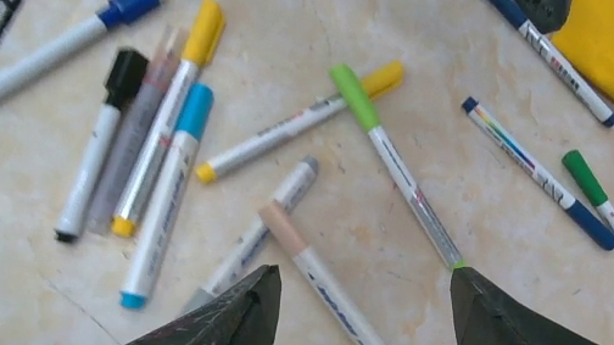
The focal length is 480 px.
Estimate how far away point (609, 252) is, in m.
0.331
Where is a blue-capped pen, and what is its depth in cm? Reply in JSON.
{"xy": [541, 45], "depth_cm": 34.5}
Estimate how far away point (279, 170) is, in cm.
27.2
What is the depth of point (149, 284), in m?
0.231
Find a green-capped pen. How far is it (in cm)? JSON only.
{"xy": [344, 77], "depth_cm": 27.3}
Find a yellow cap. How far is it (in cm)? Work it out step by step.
Location: (208, 24)
Edges: (193, 28), (220, 38)
Size in the image = sqrt((220 - 193)**2 + (38 - 28)**2) = 29 px
Actual size ~ 1.6 cm
Depth = focal length * actual size / size in the image = 480 * 1.6 / 29 = 26.5 cm
